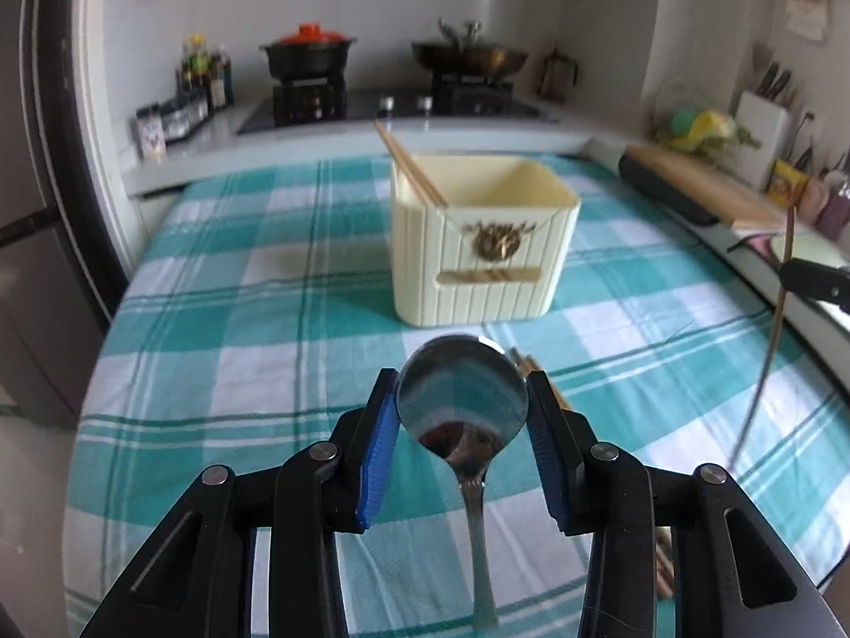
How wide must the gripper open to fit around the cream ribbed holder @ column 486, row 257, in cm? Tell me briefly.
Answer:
About 15.4 centimetres across.
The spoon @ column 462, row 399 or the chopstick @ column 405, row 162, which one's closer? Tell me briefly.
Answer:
The spoon is the nearer one.
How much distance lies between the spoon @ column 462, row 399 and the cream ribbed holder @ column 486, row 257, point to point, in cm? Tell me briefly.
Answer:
Roughly 20.1 centimetres.
